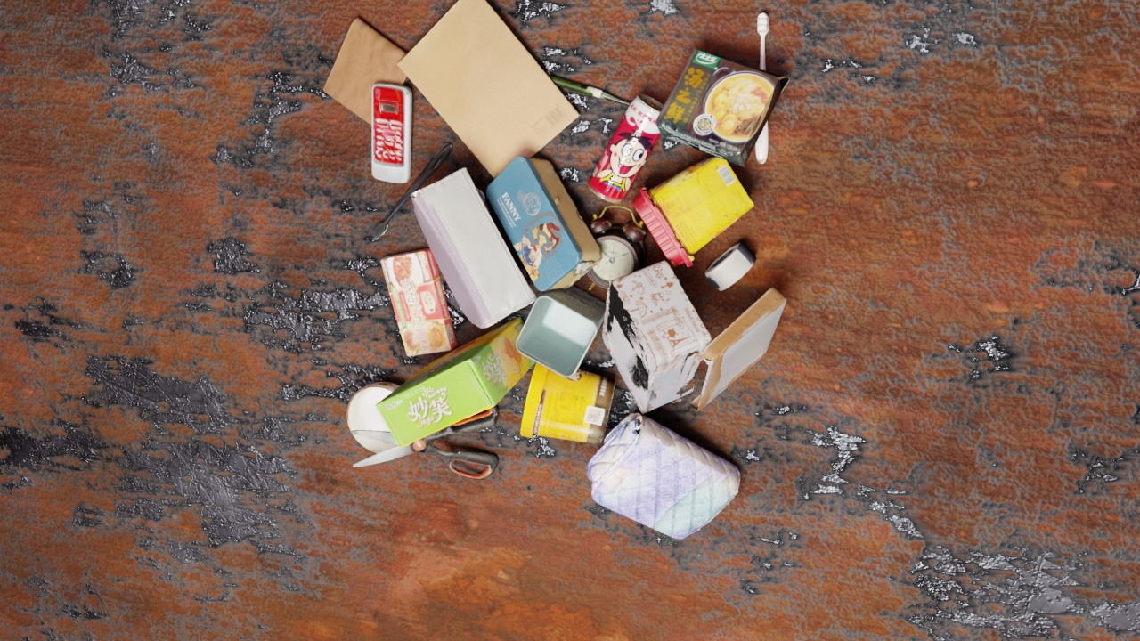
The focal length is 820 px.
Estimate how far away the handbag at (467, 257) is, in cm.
110.5
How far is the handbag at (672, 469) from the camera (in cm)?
112.8
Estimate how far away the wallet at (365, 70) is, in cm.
112.8
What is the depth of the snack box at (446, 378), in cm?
112.0
